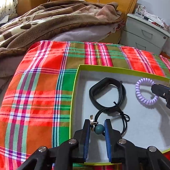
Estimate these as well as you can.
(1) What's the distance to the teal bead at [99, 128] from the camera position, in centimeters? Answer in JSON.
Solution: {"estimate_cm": 11.2}
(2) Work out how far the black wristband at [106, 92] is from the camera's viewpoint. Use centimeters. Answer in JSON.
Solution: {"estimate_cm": 17.3}
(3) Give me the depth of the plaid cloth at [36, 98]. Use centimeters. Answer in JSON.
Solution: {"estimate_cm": 15.6}
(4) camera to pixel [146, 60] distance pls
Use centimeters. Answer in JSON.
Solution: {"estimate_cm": 26.2}
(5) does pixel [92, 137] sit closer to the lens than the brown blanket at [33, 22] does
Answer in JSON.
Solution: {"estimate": true}
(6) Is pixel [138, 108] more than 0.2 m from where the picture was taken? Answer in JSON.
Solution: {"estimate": false}
